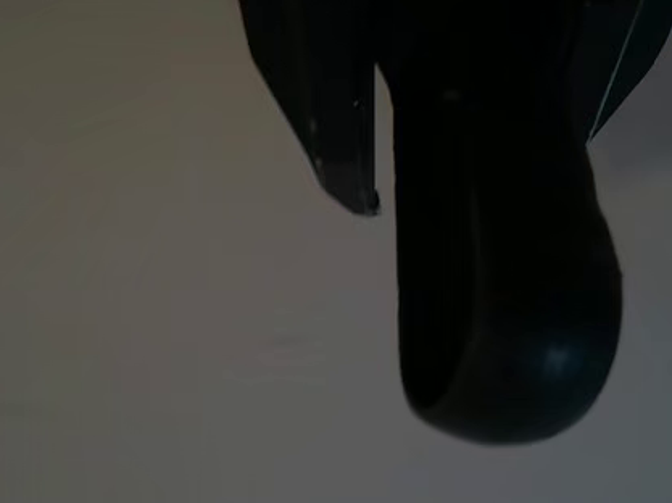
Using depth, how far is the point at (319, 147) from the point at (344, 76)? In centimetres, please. 1.1 centimetres.
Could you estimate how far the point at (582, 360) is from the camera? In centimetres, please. 5.7 centimetres.
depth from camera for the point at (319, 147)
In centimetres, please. 8.0 centimetres.
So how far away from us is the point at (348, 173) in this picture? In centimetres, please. 8.5 centimetres.
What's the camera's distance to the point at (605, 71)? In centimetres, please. 7.1 centimetres.
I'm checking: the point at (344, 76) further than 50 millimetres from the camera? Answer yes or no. Yes.
